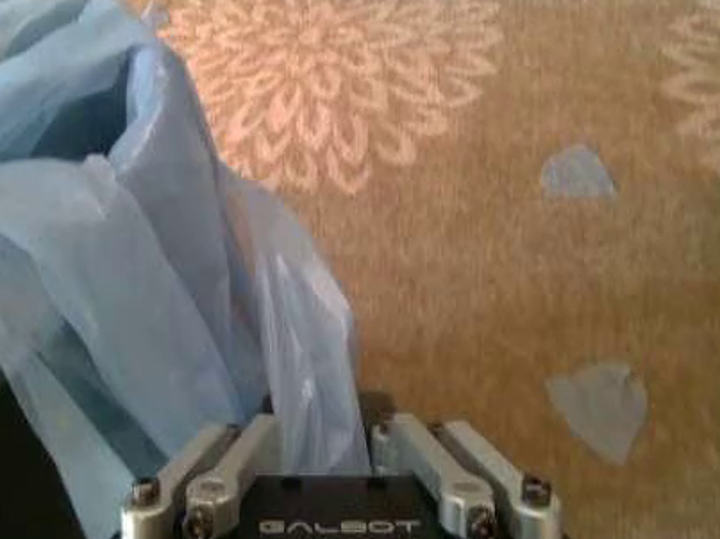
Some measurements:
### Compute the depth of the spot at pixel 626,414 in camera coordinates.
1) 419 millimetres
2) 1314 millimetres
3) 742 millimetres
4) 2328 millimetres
1)

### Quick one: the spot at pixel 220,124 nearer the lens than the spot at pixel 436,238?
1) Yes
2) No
2)

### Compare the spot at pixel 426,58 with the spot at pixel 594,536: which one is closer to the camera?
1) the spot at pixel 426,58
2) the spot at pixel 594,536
2)

